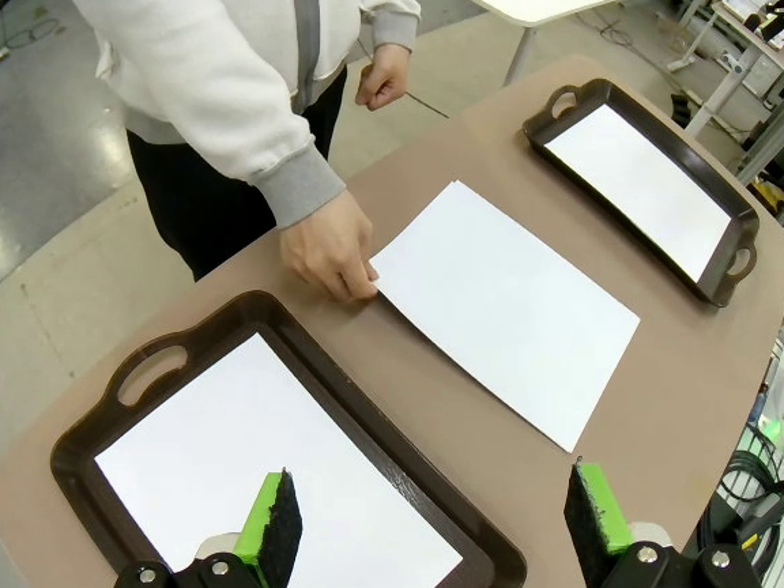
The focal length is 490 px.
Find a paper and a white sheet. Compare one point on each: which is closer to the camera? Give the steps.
Paper: pixel (521, 320), depth ≈ 55.1 cm
White sheet: pixel (613, 157), depth ≈ 70.2 cm
Comparison: 55.1 < 70.2
Closer: paper
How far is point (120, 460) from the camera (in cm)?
39.6
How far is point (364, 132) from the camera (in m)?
1.86
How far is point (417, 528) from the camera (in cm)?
43.2
